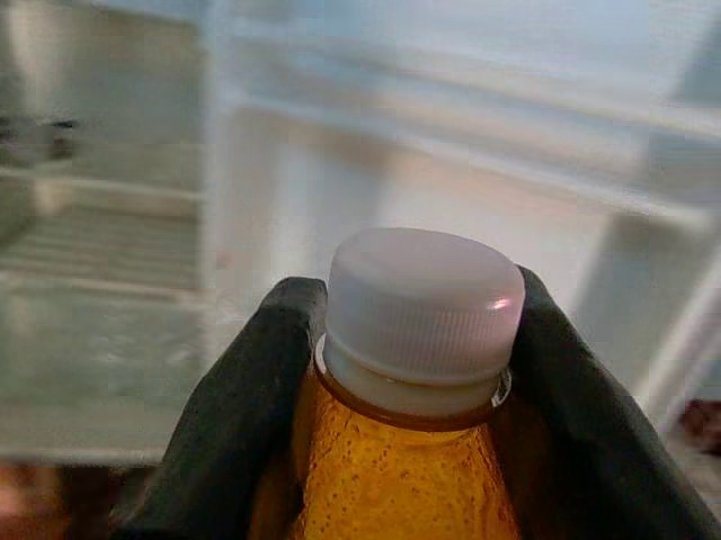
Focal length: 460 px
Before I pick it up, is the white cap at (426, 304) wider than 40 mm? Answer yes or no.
no
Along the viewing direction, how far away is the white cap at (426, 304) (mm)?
Depth: 60 mm.
